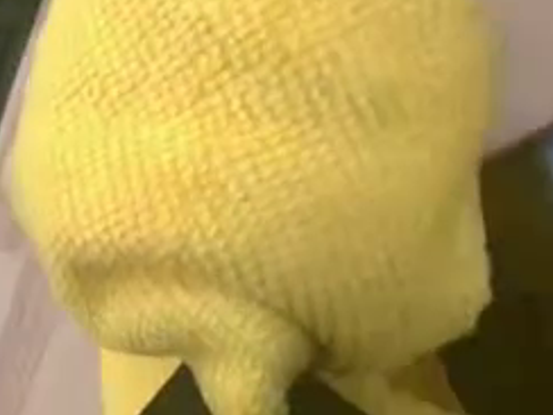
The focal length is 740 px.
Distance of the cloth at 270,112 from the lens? 3.4 inches.
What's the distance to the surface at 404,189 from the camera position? 3.6 inches.
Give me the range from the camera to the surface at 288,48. 3.4 inches.
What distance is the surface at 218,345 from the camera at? 3.3 inches.
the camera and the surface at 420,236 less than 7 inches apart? Yes.
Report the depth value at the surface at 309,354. 3.6 inches.
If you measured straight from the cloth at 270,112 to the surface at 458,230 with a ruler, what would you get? 1.3 inches.
